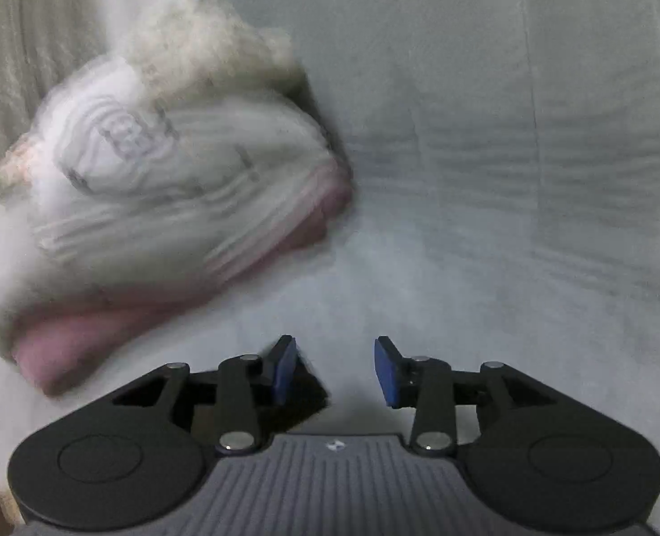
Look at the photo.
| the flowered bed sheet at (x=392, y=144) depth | Not visible |
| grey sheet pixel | (x=493, y=312) |
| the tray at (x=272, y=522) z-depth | Not in view |
